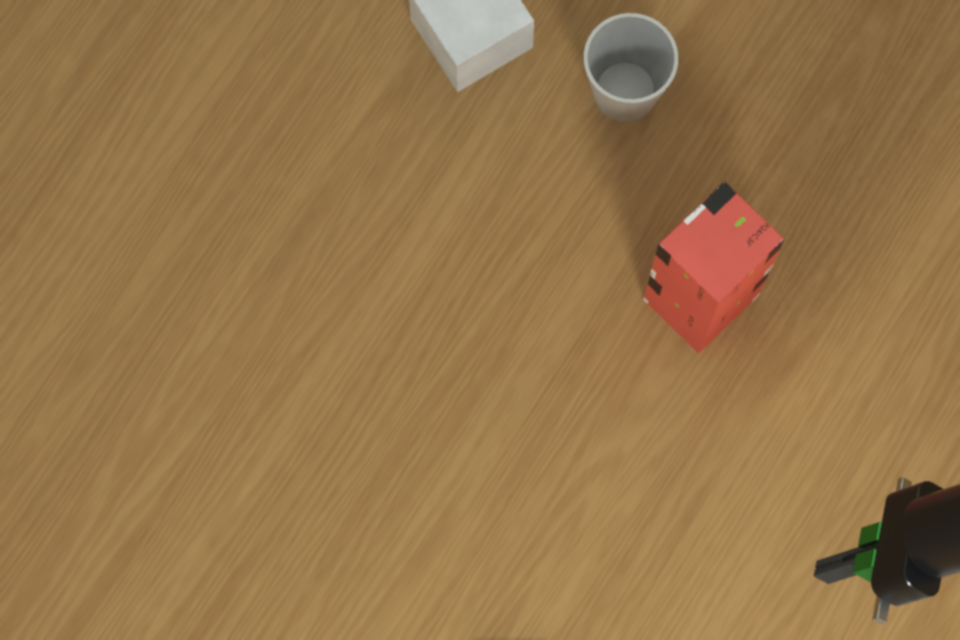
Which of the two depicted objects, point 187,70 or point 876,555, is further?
point 187,70

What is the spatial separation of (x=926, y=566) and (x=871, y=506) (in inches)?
15.23

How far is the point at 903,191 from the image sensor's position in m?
2.051

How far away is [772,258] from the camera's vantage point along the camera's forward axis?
6.216 feet

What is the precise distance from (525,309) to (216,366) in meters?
0.260

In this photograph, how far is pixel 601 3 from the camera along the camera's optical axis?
2.090 metres

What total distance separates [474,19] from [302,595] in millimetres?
492

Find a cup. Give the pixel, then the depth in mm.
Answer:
[629,65], 2073 mm

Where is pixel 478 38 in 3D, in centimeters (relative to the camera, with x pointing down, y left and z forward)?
(-23.1, 0.1, 201.0)

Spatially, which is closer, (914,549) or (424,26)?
(914,549)

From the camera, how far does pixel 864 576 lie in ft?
5.458

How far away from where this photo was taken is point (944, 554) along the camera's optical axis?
158.6 centimetres

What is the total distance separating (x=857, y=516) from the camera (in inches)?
78.28

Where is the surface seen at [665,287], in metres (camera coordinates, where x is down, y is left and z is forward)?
(-0.026, -0.147, 1.939)

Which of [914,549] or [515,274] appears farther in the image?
[515,274]

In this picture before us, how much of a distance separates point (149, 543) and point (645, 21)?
587 millimetres

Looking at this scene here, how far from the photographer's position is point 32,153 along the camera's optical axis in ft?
6.760

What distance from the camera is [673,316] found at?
199.0 cm
